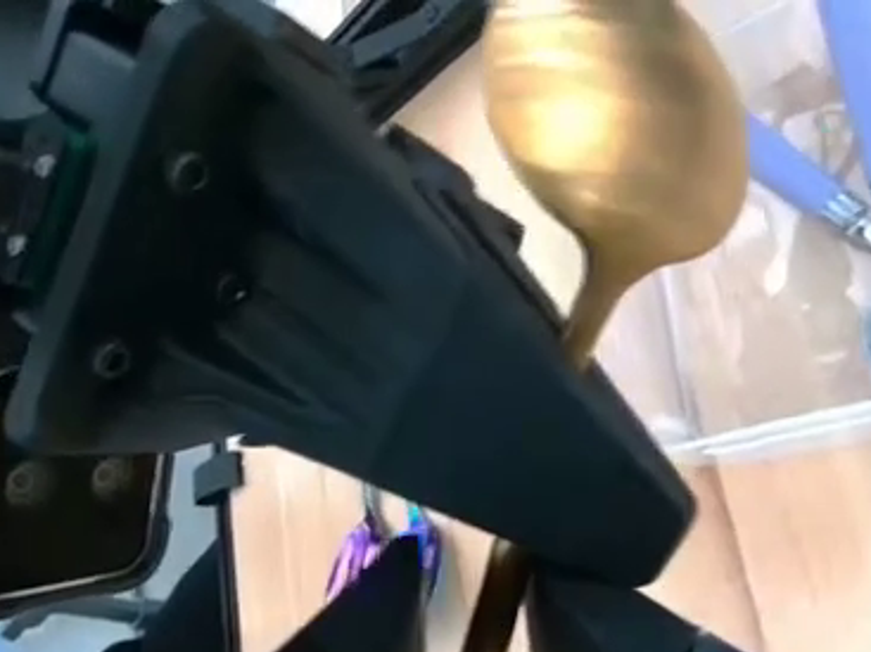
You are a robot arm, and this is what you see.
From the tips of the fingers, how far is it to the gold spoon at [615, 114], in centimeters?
Close to 6.1 cm.
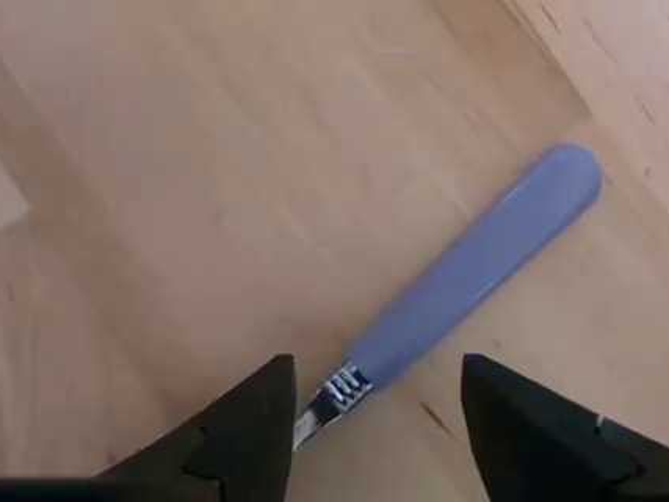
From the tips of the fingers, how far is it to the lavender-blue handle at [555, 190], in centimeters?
Close to 6.8 cm.
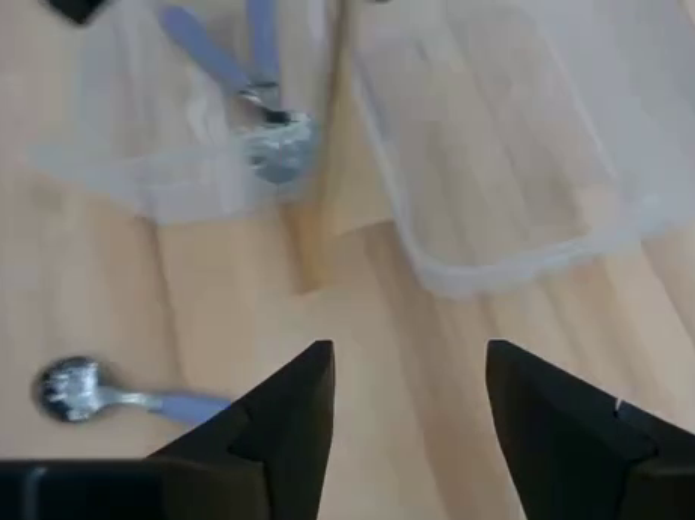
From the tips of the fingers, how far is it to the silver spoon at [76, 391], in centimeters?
Close to 23.3 cm.
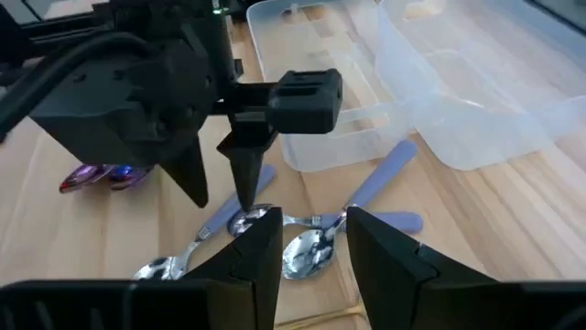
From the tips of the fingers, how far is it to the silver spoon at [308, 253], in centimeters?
Close to 14.2 cm.
